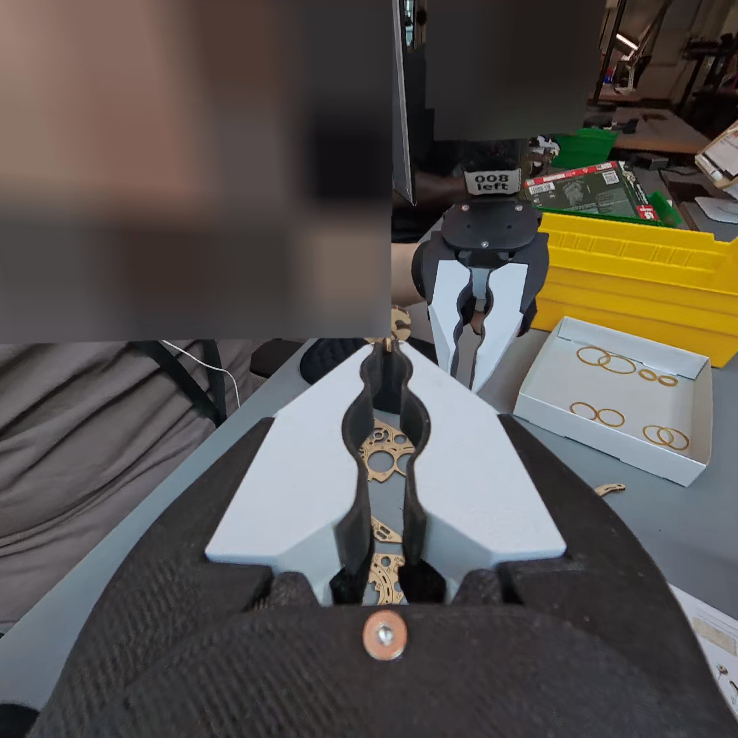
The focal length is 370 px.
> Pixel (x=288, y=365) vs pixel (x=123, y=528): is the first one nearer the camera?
no
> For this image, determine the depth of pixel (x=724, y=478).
0.327 m
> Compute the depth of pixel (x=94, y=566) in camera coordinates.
0.300 m
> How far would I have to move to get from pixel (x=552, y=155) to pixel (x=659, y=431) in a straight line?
1.018 m
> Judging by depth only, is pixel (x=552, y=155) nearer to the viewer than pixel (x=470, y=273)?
no
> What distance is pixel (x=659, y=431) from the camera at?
0.372 m
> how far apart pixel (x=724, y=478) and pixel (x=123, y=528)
0.543 m
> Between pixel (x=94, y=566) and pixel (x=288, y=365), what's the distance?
0.268 m
